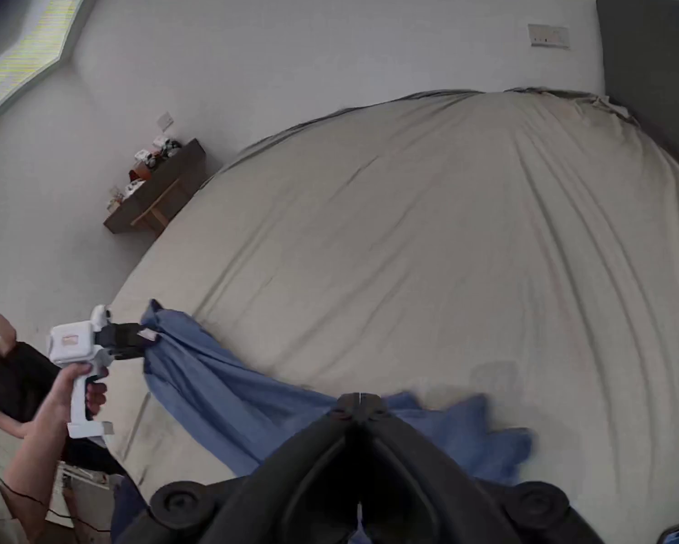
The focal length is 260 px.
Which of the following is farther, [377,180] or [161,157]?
[161,157]

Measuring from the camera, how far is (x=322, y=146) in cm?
84.8

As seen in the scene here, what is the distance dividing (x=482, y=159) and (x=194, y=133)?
173.0 centimetres

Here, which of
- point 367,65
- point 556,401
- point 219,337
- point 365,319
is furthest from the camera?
point 367,65

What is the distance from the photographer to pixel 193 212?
0.999 m

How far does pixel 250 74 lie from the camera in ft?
3.395

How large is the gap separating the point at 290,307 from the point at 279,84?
4.007ft

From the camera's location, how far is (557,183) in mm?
341

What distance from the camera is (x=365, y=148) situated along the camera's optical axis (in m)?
0.689

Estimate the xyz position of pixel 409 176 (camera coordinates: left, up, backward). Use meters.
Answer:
(-0.144, 0.202, -0.507)

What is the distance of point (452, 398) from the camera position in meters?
0.219

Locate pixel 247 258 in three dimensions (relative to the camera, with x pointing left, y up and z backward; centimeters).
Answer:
(19.8, 3.0, -53.6)

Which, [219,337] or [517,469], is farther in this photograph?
[219,337]

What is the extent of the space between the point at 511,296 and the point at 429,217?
192mm

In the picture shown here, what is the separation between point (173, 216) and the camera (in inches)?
55.71

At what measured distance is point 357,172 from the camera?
59.9 cm

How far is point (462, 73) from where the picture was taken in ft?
2.596

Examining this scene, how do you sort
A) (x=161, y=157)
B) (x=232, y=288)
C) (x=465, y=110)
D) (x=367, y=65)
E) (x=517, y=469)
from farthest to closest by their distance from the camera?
(x=161, y=157) → (x=367, y=65) → (x=465, y=110) → (x=232, y=288) → (x=517, y=469)

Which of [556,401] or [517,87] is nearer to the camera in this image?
[556,401]

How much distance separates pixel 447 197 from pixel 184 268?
680mm

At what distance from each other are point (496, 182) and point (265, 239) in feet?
1.589

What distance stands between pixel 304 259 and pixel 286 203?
24.6 cm

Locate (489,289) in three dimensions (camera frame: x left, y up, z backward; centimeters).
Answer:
(-18.2, -1.9, -28.0)
